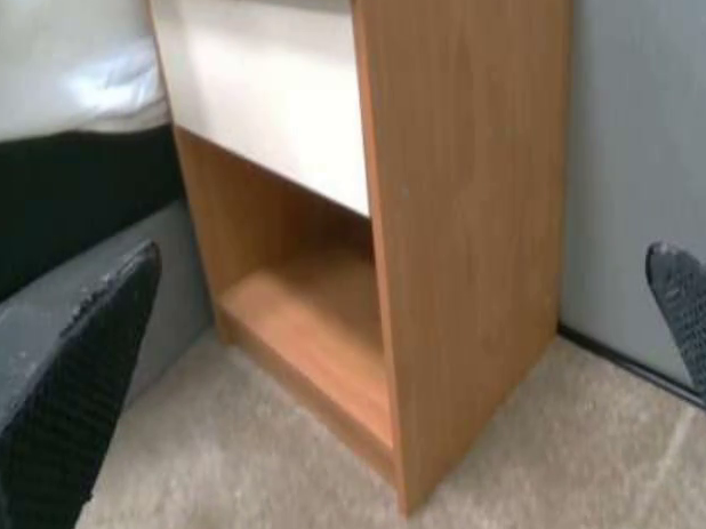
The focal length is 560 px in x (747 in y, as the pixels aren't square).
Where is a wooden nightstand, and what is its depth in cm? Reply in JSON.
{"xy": [367, 64], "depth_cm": 45.0}
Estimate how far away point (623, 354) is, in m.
0.758
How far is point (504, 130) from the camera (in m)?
0.615
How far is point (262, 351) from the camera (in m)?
0.826
